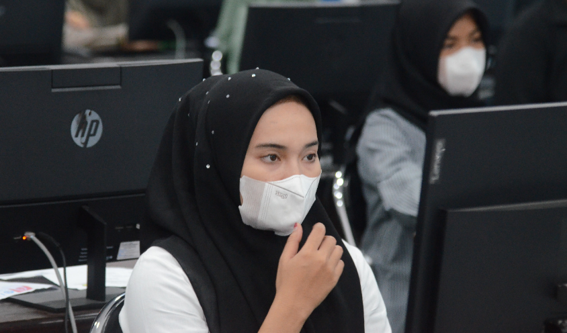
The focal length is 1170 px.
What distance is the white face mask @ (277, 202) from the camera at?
It's 2.02 m away.
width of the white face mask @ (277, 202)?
I'd say 0.13 m.
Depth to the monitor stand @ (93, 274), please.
It's about 2.33 m away.
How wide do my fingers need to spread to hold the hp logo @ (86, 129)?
0.07 m wide.
